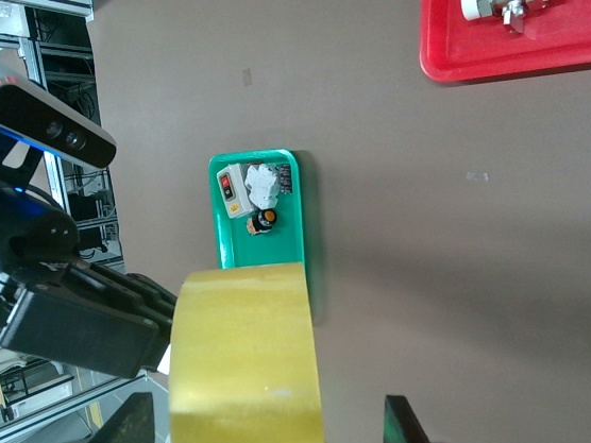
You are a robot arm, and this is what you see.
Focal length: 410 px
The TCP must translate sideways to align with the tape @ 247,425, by 0.009 meters to the left.
